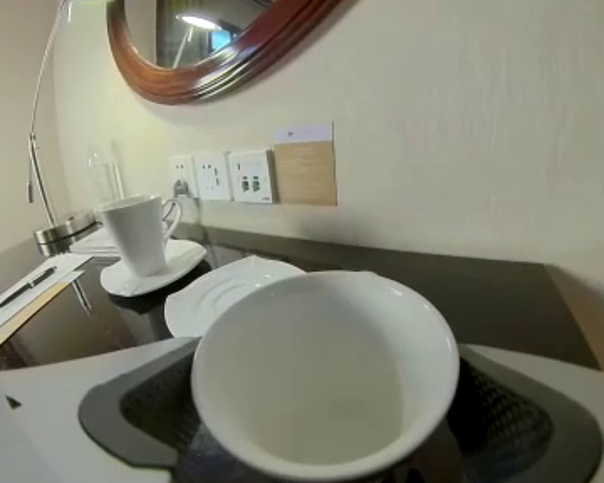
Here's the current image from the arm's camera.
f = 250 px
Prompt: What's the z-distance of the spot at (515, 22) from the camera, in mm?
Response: 156 mm from the camera.

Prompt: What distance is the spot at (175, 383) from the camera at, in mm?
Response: 71 mm from the camera.

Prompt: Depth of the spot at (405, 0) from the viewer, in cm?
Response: Somewhere near 20.5 cm.

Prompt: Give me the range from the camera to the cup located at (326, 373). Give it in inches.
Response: Depth: 3.6 in.

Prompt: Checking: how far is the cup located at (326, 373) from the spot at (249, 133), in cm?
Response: I get 38.2 cm.

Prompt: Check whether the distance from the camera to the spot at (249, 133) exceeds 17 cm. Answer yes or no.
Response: Yes.

